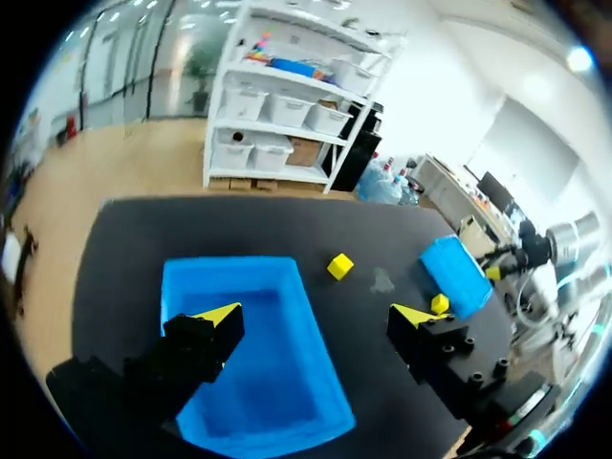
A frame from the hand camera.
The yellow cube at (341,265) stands 0.028 metres high.
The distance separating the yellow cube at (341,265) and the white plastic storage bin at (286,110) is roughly 1.269 metres.
